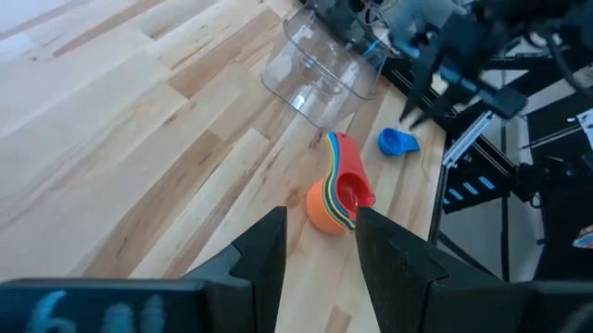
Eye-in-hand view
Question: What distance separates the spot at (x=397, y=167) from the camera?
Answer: 57.3 cm

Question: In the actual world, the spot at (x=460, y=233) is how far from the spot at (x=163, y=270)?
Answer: 217.2 cm

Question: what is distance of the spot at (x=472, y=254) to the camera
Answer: 201.9 cm

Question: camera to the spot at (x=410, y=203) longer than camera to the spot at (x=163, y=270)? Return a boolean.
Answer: True

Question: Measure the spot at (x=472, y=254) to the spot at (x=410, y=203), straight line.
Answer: 183.8 cm

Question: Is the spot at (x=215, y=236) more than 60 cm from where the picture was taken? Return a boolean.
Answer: False

